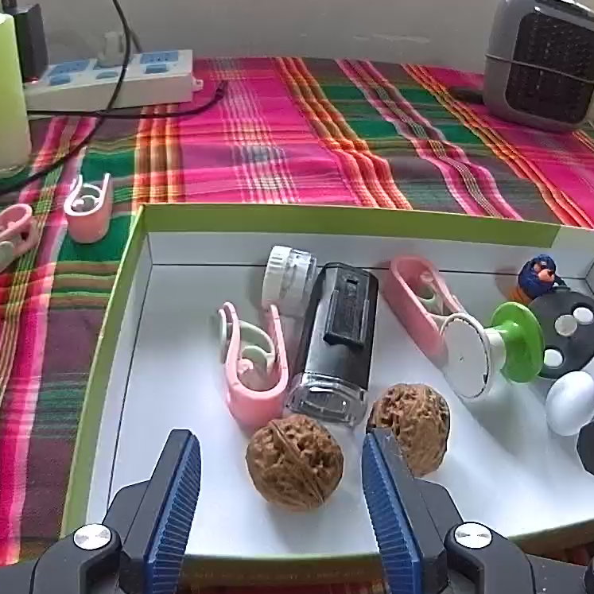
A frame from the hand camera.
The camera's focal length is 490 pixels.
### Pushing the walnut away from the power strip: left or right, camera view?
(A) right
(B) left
A

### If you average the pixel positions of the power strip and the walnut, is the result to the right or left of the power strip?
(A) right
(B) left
A

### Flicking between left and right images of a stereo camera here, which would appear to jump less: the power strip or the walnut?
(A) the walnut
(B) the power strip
B

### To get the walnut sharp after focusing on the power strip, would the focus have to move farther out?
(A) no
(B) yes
A

